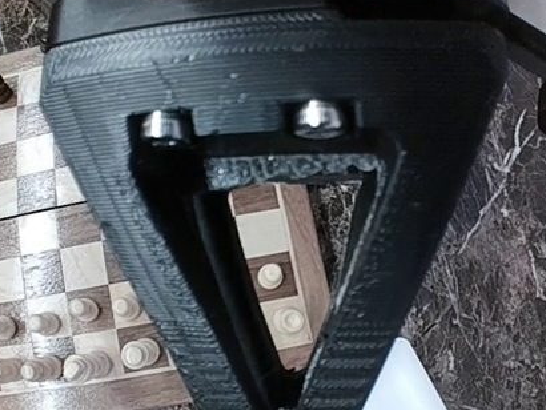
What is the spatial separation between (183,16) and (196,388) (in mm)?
54

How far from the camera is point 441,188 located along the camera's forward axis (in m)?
0.056

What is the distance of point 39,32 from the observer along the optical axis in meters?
0.356

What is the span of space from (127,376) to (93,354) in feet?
0.084

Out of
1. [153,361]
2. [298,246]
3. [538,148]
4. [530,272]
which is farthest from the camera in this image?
[538,148]

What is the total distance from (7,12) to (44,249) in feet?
0.812

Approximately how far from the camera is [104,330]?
0.275 m

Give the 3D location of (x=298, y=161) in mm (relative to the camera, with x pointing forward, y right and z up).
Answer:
(63, 4, 6)

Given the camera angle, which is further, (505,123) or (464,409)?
(505,123)

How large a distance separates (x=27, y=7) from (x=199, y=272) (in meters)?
0.421

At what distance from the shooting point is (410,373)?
307 mm

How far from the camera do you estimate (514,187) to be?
14.49 inches

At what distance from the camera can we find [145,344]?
27.2cm

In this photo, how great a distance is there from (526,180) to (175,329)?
0.395m

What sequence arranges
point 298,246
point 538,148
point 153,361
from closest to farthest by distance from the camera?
point 153,361, point 298,246, point 538,148

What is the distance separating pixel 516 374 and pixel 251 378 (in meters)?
0.344

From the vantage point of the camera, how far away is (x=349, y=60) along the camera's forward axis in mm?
51

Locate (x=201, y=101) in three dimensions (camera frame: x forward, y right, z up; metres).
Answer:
(0.055, -0.009, 0.013)

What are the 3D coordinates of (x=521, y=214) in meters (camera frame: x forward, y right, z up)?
(0.362, 0.219, -0.006)

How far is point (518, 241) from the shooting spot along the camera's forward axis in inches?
13.95

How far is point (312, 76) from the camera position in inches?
2.05

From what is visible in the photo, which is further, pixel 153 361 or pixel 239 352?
pixel 153 361

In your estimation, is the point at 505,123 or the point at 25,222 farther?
the point at 505,123
